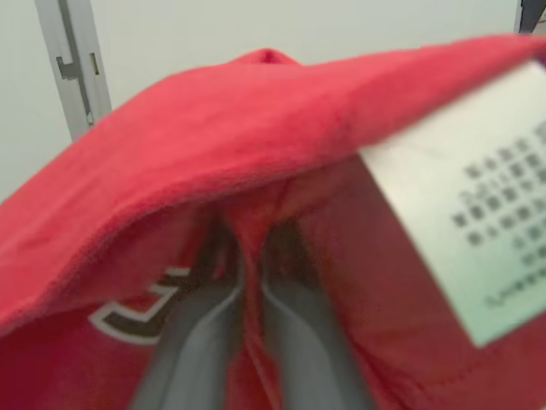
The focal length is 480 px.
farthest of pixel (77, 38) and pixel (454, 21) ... pixel (454, 21)
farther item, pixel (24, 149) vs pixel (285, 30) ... pixel (285, 30)
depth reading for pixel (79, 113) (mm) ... 770
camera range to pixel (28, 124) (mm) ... 738
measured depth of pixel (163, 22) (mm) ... 768
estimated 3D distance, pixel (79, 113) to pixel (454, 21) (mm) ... 806
